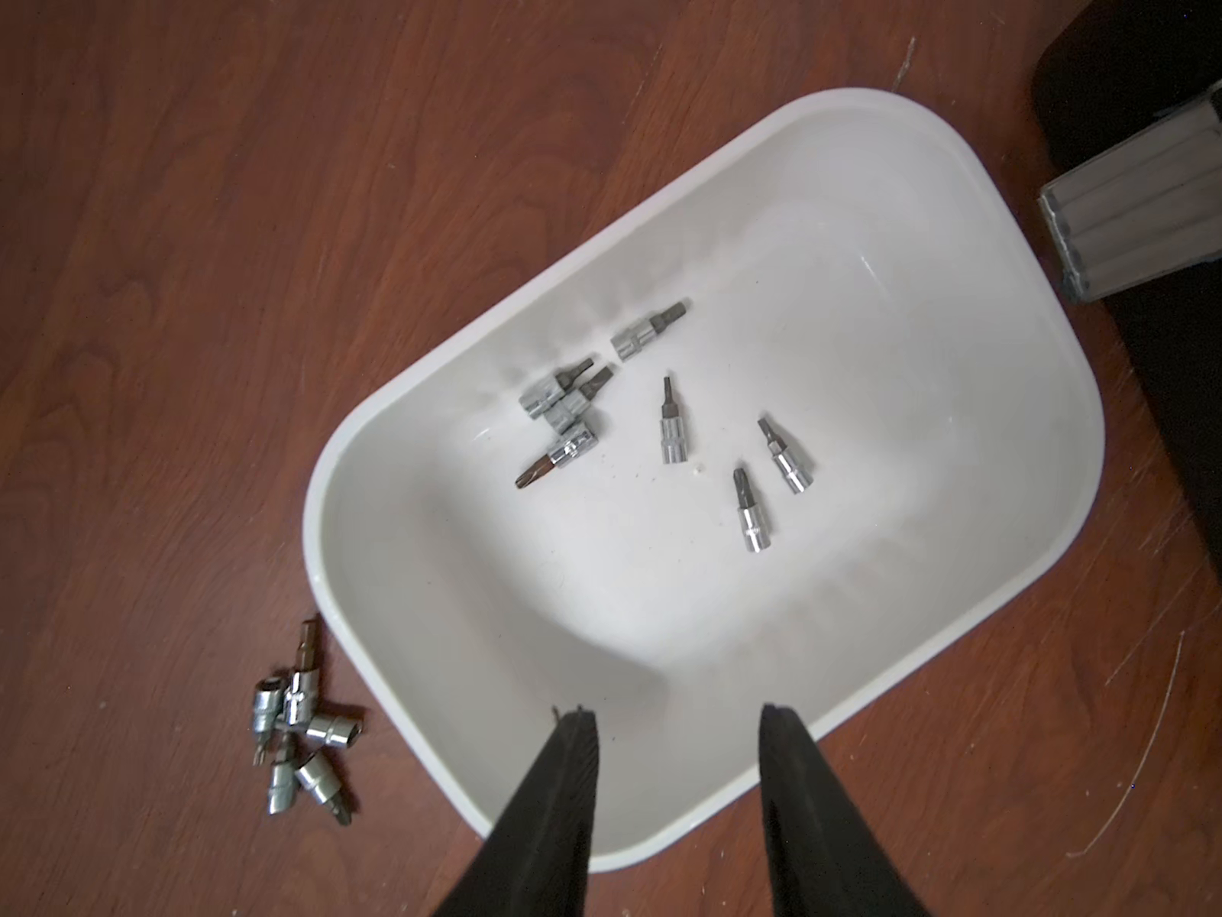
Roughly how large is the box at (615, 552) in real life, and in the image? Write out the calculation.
True size: about 24.6 cm
Endpoints: (388, 715), (1032, 254)
Apparent size = sqrt((1032 - 388)^2 + (715 - 254)^2) = 792 px
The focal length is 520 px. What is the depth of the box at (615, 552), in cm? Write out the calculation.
Distance = focal length * true size / apparent size = 520 * 24.6 / 792 = 16.2 cm
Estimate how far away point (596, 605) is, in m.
0.23
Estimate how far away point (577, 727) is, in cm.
8.4
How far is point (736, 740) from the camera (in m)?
0.18
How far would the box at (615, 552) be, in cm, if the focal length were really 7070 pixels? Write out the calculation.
Distance = focal length * true size / apparent size = 7070 * 24.6 / 792 = 219.6 cm
